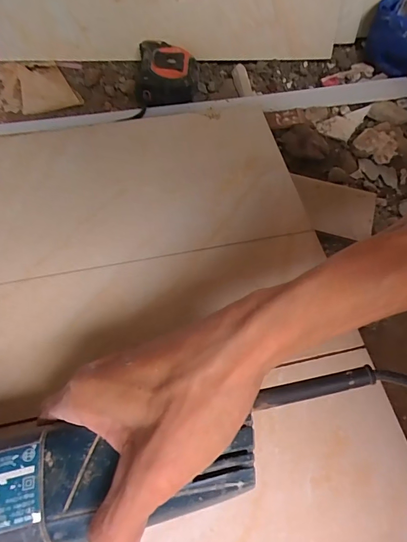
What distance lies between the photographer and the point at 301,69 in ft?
1.899

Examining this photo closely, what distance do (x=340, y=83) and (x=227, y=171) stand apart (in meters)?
0.306

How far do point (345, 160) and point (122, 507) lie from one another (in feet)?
1.578

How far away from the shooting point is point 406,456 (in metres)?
0.259

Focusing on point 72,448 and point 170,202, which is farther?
point 170,202

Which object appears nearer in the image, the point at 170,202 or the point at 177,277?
the point at 177,277

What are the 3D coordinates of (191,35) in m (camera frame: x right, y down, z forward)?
(-0.019, -0.362, 0.564)

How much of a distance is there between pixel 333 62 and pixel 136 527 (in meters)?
0.670

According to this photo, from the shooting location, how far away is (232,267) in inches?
12.98

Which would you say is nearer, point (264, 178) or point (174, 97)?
point (264, 178)

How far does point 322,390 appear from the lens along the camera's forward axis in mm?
219

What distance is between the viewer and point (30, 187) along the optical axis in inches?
14.57

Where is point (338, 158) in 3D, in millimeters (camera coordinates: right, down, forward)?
(184, -154, 501)

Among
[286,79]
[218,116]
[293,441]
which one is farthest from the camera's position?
[286,79]

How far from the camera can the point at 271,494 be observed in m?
0.248

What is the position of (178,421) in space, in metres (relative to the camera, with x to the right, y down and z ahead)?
(-0.011, 0.068, 0.165)

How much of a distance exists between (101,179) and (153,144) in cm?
6.8

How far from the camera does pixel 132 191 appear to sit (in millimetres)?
374

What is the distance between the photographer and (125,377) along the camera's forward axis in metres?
0.186

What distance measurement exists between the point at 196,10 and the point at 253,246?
0.398 metres

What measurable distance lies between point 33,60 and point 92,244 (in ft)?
1.159

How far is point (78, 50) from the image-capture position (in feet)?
1.702

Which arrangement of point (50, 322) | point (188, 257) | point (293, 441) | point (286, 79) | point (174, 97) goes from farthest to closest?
point (286, 79)
point (174, 97)
point (188, 257)
point (50, 322)
point (293, 441)
